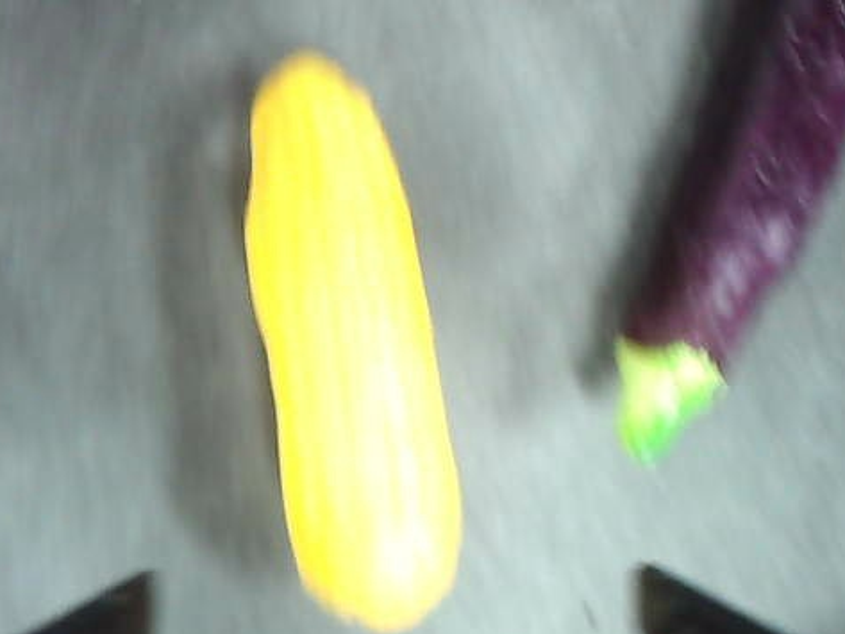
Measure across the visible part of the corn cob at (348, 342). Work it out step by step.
Actual size ≈ 4.1 cm
Edges: (266, 355), (432, 329)
Size in pixels = √((432 − 266)² + (355 − 329)²) = 168 px
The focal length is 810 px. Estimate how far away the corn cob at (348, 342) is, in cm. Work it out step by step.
Depth = focal length × actual size ÷ size in pixels = 810 × 4.1 ÷ 168 = 19.8 cm
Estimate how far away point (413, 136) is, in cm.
23.7
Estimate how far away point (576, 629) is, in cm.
25.6
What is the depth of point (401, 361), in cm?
18.8
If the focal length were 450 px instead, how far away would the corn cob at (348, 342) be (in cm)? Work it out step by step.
Depth = focal length × actual size ÷ size in pixels = 450 × 4.1 ÷ 168 = 11.0 cm
